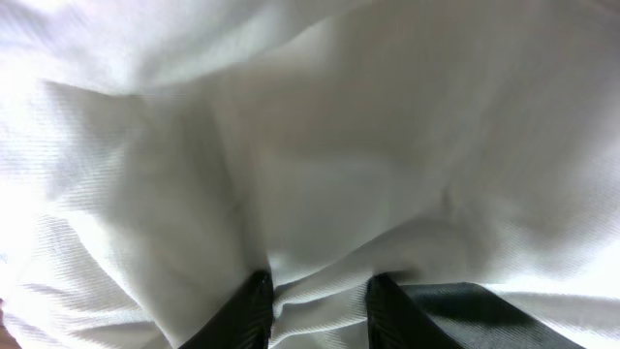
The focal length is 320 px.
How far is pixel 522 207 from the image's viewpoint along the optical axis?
7.8 centimetres

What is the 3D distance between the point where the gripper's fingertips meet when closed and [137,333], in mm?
59

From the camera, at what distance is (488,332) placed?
0.09m

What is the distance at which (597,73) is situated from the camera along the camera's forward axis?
0.07 metres

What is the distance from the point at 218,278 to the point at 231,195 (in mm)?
26

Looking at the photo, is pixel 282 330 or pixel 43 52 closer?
pixel 43 52

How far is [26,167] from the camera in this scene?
80 millimetres

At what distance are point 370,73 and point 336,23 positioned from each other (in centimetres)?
1.4

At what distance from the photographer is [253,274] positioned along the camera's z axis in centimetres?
9.1

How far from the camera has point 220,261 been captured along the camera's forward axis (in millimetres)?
91

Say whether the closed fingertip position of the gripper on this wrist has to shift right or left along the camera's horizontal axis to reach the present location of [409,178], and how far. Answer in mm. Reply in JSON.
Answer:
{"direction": "right", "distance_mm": 26}

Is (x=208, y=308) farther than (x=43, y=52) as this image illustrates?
Yes

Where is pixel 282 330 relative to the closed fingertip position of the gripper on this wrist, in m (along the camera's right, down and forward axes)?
(-0.008, 0.014, 0.001)

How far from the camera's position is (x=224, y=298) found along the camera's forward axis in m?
0.10

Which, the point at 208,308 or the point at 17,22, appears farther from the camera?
the point at 208,308

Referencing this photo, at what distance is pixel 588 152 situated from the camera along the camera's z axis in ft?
0.24

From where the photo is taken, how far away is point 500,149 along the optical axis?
77mm

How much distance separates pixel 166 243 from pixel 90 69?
0.05m

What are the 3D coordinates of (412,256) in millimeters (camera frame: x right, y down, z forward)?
(27, 22, 86)

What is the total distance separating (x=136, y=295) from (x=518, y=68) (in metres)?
0.12

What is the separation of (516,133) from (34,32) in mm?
117

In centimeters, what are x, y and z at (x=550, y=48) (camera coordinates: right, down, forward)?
(5.3, -2.8, 6.9)

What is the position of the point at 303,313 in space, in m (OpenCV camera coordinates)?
(-0.003, 0.042, 0.096)

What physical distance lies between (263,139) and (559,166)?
0.239ft
